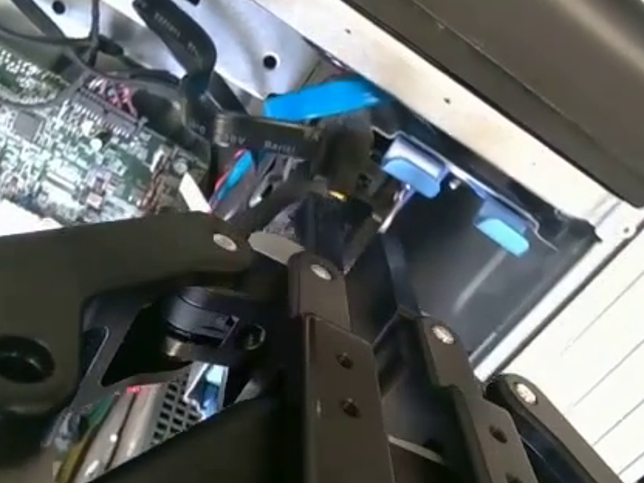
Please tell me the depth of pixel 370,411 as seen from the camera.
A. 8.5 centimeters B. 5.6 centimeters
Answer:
A.
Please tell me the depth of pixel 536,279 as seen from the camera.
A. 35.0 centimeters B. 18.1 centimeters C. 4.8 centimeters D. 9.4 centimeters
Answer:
B.
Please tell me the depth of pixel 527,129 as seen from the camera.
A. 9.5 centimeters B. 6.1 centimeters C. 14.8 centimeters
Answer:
C.
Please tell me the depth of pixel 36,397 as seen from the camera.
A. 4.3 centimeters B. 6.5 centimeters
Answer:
B.
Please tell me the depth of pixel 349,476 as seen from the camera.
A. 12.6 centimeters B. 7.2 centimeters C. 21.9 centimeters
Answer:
B.
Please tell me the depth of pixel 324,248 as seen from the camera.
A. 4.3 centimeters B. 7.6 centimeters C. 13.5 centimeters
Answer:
C.
